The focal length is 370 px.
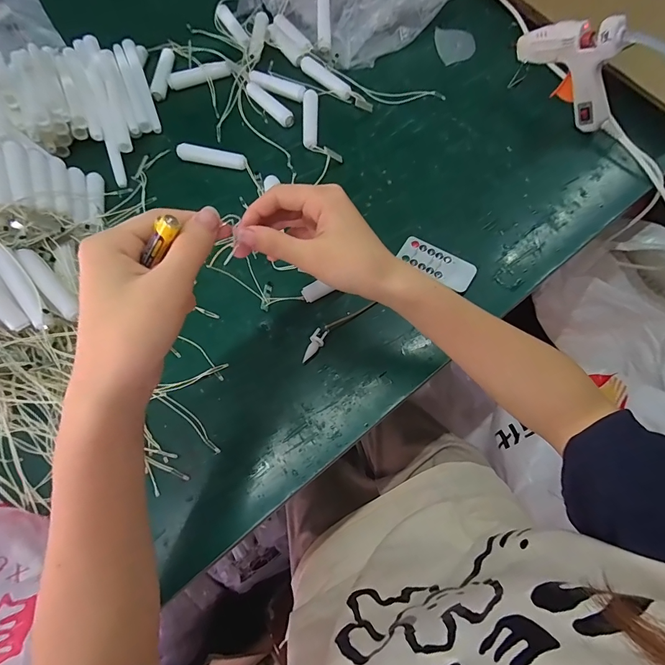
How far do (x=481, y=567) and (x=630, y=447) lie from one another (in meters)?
0.208

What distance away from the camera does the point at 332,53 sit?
563mm

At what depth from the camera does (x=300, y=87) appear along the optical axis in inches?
20.48

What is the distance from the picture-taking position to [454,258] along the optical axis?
1.347 feet

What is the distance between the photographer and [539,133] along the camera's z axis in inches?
19.66

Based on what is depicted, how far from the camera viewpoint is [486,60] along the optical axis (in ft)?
1.786

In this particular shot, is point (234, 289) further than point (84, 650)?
Yes

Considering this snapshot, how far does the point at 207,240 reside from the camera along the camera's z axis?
219 mm

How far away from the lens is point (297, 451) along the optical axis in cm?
34.9

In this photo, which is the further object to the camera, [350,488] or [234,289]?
[350,488]

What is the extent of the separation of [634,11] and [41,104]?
32.03 inches

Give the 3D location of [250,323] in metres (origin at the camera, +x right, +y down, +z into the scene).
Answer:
(-0.088, -0.009, 0.408)

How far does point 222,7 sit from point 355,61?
23.7cm

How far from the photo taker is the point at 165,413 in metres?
0.367

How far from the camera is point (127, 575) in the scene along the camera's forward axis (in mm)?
233

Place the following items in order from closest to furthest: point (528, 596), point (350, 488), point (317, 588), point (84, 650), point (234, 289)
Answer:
point (84, 650), point (528, 596), point (234, 289), point (317, 588), point (350, 488)

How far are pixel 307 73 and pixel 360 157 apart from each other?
0.556ft

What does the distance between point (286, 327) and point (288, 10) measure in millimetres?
519

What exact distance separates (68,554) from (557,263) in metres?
0.489

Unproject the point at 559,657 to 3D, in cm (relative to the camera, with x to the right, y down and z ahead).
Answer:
(11.7, 16.8, 18.7)

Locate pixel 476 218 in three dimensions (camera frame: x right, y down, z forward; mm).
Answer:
(170, -134, 441)

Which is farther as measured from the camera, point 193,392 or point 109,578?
point 193,392

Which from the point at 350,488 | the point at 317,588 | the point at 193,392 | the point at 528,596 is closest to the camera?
the point at 528,596
